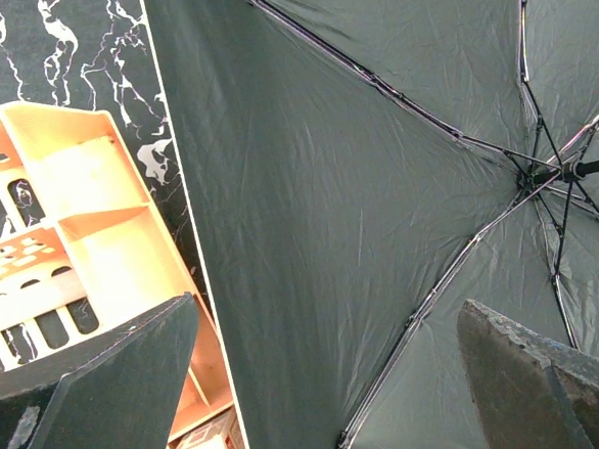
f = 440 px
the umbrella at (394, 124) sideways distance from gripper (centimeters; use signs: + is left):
-6.9
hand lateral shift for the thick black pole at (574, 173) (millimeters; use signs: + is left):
-270
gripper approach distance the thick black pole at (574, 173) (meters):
0.288
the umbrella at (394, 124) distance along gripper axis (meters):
0.312
